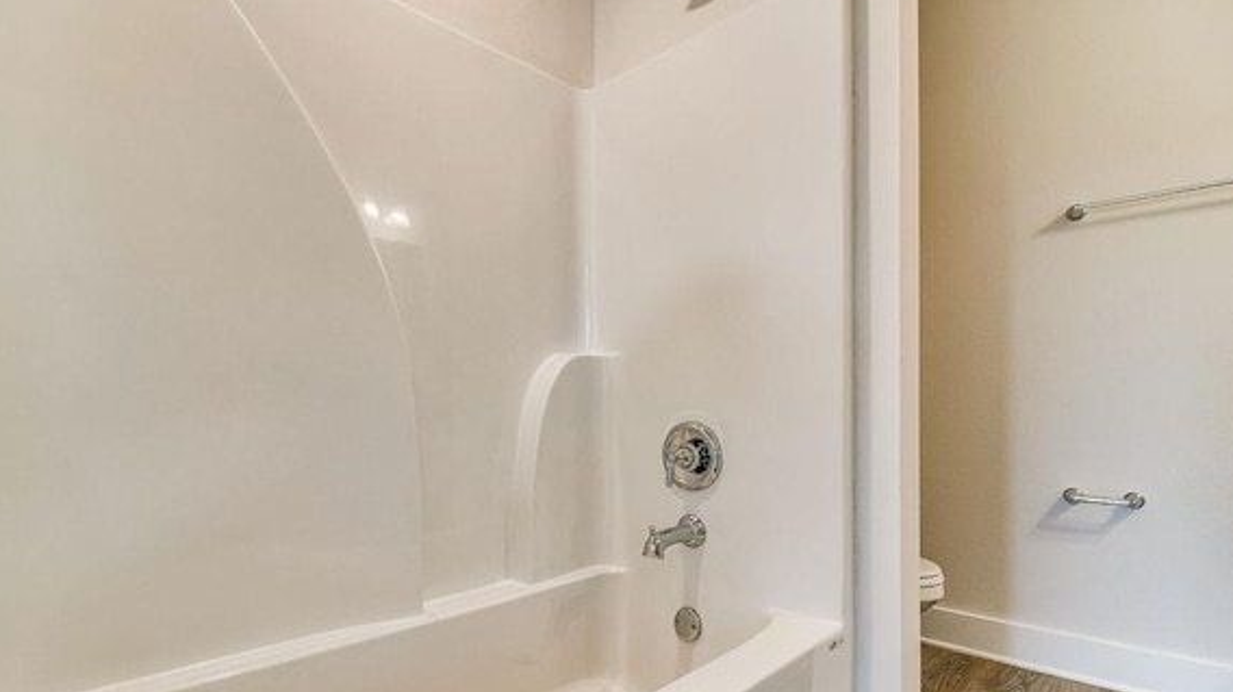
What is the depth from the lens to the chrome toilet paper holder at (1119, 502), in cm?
191.0
